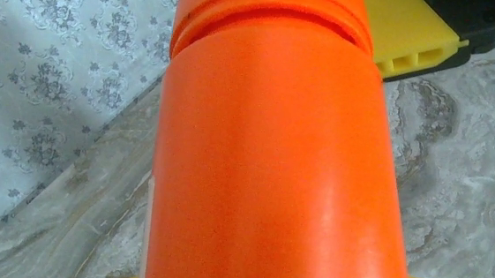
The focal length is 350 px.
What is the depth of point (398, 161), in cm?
41.1
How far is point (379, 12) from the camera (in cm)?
15.3
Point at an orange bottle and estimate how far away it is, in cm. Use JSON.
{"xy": [275, 264], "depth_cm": 5.3}
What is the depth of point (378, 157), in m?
0.066
